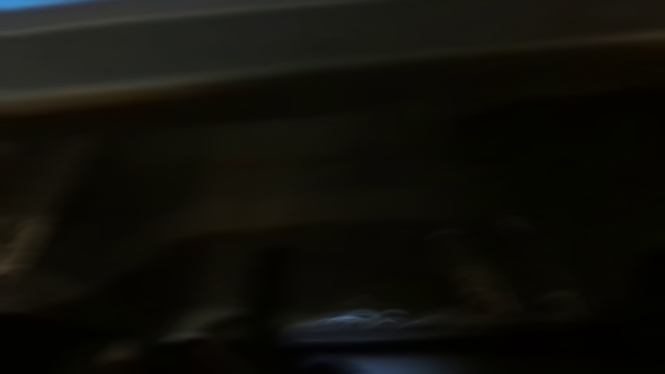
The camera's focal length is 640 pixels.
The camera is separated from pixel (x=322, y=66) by 13 cm.
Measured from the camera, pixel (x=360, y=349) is 51 cm away.
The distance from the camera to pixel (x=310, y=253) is 52 cm.
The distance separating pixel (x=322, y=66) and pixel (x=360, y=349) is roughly 41 cm.
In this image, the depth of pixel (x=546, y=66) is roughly 13 cm.
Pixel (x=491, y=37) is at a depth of 13 cm.
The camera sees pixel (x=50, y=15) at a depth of 15 cm.
